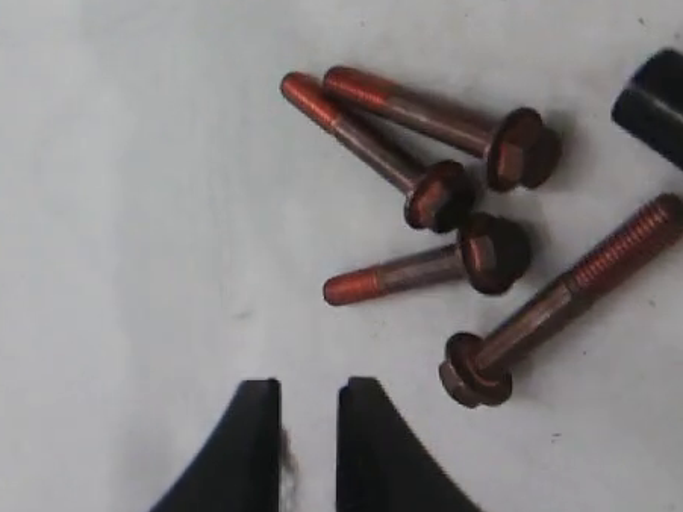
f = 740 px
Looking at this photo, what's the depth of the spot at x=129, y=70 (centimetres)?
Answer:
29.8 centimeters
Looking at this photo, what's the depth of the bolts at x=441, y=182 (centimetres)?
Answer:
18.4 centimeters
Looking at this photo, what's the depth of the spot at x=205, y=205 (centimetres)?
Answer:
28.0 centimeters
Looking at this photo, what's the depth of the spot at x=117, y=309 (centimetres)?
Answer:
34.5 centimeters
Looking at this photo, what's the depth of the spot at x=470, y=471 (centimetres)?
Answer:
21.9 centimeters
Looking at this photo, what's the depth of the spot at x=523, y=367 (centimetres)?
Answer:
19.9 centimeters
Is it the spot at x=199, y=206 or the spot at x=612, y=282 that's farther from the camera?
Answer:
the spot at x=199, y=206
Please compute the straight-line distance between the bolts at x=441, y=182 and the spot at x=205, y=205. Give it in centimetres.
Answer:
12.3 centimeters
